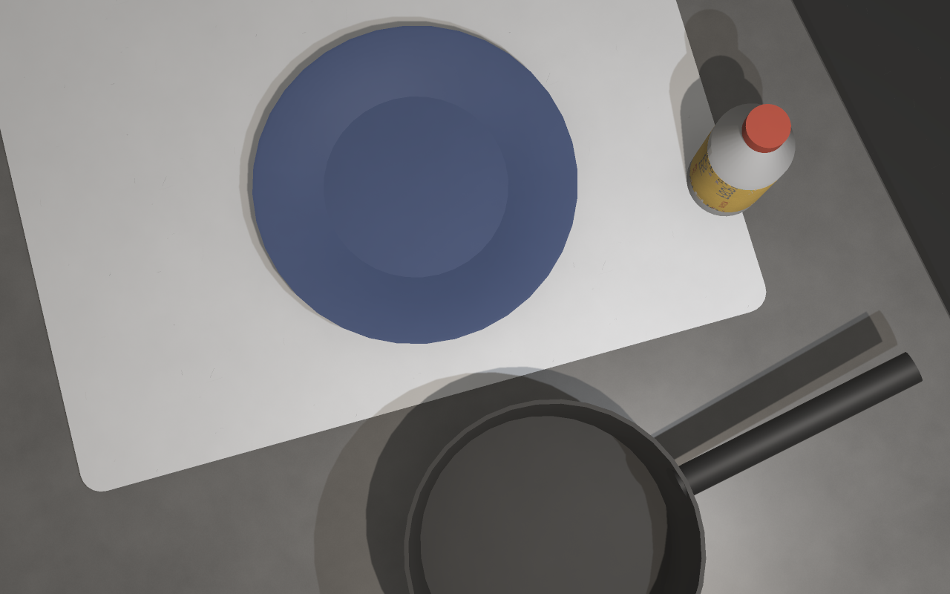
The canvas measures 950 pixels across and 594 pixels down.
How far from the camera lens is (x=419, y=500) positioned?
2.843ft

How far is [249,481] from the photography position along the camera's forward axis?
3.161ft

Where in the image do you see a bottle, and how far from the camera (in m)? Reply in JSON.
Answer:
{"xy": [741, 158], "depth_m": 0.868}

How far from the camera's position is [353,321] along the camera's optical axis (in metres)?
0.962

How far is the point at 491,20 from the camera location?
1.012m

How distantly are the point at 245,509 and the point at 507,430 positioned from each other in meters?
0.206

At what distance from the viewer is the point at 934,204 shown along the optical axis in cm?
181.9

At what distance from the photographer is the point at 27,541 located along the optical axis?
0.958 meters

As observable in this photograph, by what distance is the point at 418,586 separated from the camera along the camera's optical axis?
2.898 ft

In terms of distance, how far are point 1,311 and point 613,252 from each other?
0.474 m

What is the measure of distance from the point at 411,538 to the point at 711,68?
43.8cm

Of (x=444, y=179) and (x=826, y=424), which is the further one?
(x=444, y=179)

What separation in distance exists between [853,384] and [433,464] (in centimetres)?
28.3

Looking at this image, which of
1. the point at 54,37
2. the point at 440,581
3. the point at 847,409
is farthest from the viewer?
the point at 54,37

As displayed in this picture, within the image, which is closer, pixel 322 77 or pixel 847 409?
pixel 847 409

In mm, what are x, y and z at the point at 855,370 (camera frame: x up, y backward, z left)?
(-56, -974, -291)

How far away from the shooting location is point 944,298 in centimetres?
180.0

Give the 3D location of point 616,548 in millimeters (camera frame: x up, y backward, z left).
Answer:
(-188, -952, -106)
